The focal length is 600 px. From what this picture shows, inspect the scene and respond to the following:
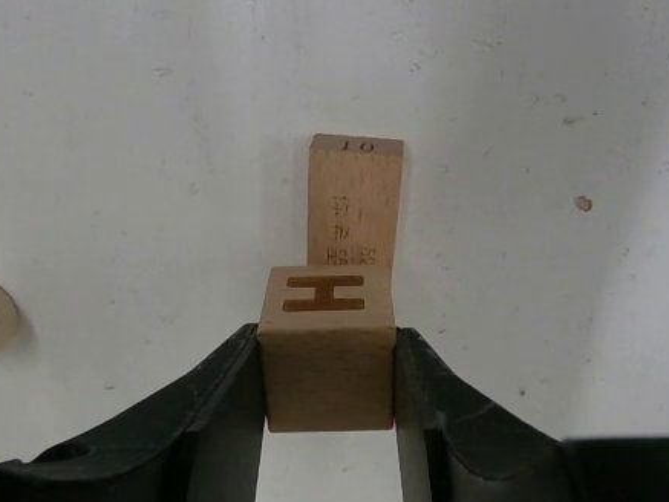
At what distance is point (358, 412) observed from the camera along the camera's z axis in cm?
14.0

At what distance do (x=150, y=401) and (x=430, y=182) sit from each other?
0.10 metres

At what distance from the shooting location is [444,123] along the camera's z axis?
0.526 ft

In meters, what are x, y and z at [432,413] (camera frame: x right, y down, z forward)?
(0.015, 0.024, 0.088)

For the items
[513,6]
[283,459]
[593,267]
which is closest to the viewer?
[513,6]

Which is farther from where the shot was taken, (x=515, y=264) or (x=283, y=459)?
(x=283, y=459)

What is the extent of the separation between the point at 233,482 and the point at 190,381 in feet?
0.06

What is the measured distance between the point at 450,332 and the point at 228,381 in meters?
0.10

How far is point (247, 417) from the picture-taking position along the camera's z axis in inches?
4.67

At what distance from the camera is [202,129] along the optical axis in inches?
6.66

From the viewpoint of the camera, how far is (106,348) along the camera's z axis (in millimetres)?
211

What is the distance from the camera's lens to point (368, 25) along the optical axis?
0.496ft

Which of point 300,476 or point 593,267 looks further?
point 300,476

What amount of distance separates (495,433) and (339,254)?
0.09 metres

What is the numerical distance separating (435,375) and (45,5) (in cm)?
13.7

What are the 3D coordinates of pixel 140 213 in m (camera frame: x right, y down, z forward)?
(-0.059, -0.011, 0.184)

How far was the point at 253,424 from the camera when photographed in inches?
4.90

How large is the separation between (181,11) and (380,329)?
95 mm

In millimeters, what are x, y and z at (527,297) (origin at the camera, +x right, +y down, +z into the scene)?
(60, 14, 183)

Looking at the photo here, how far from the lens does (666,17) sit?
142 millimetres

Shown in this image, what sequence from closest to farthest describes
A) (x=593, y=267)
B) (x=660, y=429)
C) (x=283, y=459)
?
(x=593, y=267)
(x=660, y=429)
(x=283, y=459)

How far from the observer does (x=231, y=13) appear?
154 millimetres

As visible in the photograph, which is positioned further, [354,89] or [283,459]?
[283,459]
